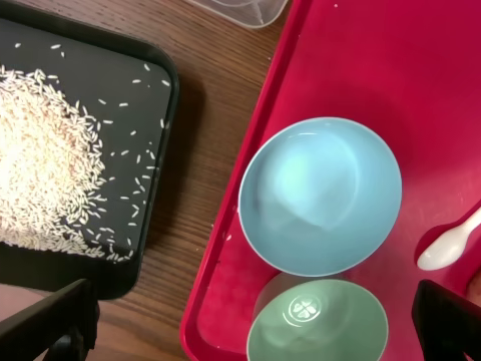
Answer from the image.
1. If a hook dragged the light-blue bowl at (x=321, y=190) horizontally until it lined up with the picture's centre, would it move left or right?
Left
2. Does dragging the light-blue bowl at (x=321, y=190) rightward take it away from the middle of the image?
Yes
